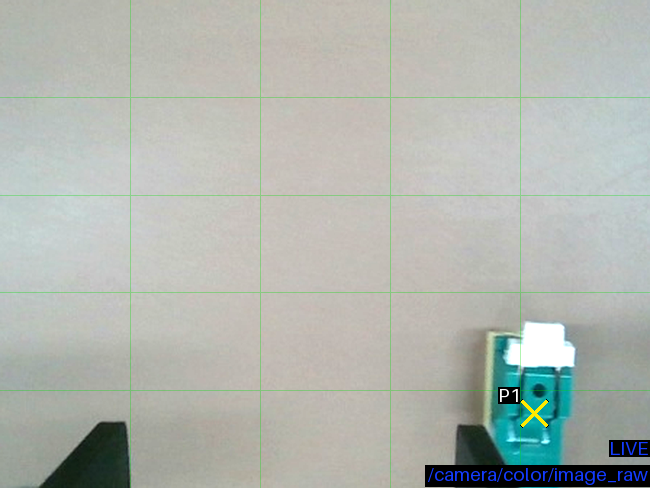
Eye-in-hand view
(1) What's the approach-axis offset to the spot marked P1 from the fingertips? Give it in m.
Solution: About 0.183m along the axis.
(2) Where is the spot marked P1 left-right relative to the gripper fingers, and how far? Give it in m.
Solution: It's 0.141m right.
